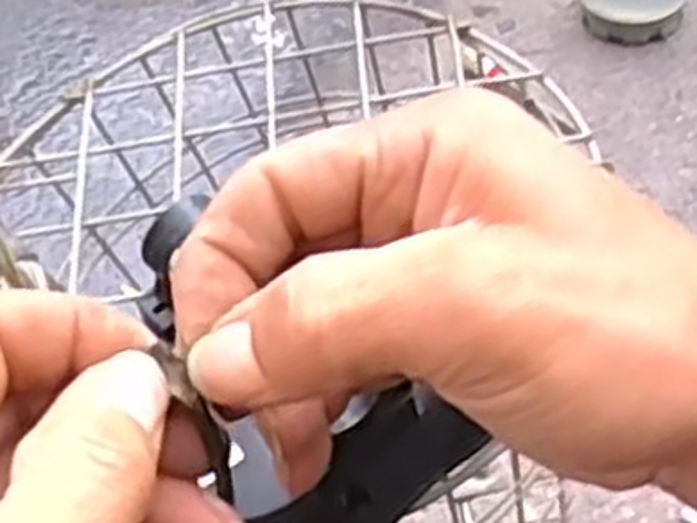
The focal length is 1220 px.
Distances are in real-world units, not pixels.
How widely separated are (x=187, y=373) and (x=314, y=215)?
0.142 feet

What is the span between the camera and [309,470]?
28.4 cm

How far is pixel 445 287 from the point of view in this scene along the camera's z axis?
0.23 m

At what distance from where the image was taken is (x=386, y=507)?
1.180 feet

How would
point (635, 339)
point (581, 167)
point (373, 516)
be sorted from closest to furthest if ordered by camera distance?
1. point (635, 339)
2. point (581, 167)
3. point (373, 516)

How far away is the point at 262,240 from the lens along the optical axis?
0.874 ft

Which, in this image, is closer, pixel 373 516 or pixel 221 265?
pixel 221 265

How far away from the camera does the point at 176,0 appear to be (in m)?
1.86

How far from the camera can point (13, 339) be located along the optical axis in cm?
24.2

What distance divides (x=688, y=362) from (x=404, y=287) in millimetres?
58

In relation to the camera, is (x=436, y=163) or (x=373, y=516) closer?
(x=436, y=163)

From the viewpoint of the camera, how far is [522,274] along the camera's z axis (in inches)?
8.95

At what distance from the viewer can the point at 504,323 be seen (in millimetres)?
225

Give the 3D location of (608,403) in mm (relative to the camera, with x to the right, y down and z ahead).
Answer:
(49, 27, 228)

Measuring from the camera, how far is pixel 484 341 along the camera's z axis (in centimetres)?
22.5

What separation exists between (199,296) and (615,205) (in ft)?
0.29

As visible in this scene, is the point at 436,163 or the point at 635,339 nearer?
the point at 635,339

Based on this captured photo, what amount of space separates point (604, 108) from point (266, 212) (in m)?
1.42

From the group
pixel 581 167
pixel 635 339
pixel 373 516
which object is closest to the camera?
pixel 635 339

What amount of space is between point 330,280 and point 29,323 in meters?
0.06

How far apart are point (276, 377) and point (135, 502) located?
0.04m

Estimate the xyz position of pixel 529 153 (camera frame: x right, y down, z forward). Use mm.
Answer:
(37, -22, 249)

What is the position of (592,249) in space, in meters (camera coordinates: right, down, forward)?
(0.048, -0.002, 0.238)
